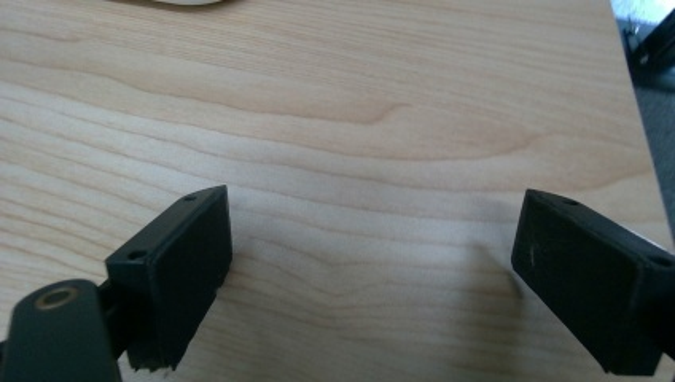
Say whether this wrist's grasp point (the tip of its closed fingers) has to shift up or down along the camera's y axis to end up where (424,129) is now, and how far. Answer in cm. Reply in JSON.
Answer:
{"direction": "up", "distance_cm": 3.1}

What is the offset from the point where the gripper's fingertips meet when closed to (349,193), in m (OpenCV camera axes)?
(-0.005, -0.008, 0.001)

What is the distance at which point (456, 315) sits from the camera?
0.097m

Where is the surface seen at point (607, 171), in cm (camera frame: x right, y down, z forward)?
(9.7, -0.7, 12.2)

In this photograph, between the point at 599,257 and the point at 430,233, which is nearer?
the point at 599,257

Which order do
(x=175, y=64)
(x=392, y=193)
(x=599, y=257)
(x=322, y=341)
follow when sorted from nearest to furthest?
(x=599, y=257) → (x=322, y=341) → (x=392, y=193) → (x=175, y=64)

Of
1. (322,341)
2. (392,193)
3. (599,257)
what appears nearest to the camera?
(599,257)

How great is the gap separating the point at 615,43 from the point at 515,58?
0.051m

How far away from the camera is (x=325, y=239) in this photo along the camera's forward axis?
0.106 m

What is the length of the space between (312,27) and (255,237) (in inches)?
3.86

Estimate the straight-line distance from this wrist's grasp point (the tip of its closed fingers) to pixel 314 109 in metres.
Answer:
0.046

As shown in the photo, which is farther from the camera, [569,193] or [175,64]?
[175,64]

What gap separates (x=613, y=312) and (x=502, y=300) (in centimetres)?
3.8

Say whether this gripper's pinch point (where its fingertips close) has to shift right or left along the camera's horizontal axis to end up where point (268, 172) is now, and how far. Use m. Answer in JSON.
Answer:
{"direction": "left", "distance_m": 0.032}

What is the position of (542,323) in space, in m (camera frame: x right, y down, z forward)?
(0.059, 0.037, 0.097)

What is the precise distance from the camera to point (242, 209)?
0.110 meters

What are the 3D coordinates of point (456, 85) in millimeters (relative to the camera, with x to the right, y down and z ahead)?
(48, -43, 138)

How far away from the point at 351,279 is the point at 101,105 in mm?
110

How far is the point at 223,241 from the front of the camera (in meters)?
0.085

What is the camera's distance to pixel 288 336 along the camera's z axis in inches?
3.67

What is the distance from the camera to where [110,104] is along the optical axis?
0.127 meters

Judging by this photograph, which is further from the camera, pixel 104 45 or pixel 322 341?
pixel 104 45

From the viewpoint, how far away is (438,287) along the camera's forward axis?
10.1 cm

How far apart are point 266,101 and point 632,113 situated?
0.144m

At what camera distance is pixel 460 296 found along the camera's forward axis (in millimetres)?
100

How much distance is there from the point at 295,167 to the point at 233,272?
0.039m

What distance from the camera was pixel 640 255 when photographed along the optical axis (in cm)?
5.9
